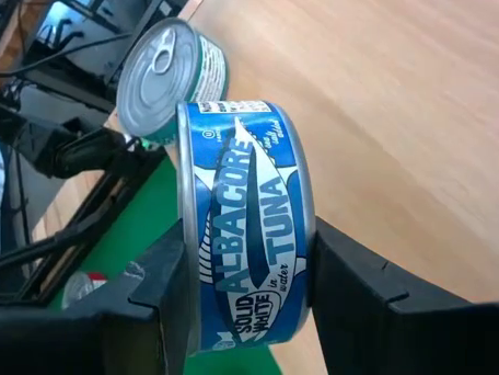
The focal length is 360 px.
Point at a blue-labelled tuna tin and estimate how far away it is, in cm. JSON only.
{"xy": [245, 192], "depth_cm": 9.0}
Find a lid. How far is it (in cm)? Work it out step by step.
Position in the image: (158, 79)
Endpoints: (126, 130), (188, 25)
Span in the image = √((188 - 126)² + (130 - 25)²) = 122 px
True span ≈ 8.2 cm
Depth = focal length × true span / span in the image = 360 × 8.2 / 122 = 24.2 cm
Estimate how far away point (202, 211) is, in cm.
8.9
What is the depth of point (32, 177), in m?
3.023
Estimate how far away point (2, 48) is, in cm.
133.7
